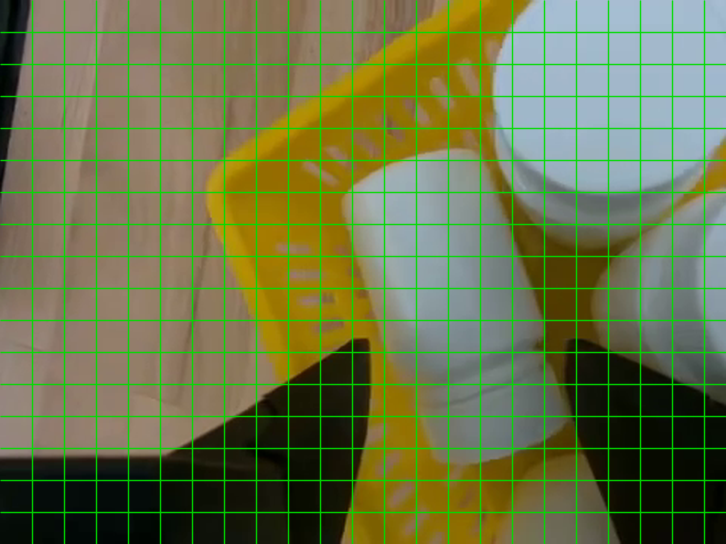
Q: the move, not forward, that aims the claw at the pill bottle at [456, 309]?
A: left by 0.1 in / up by 0.5 in
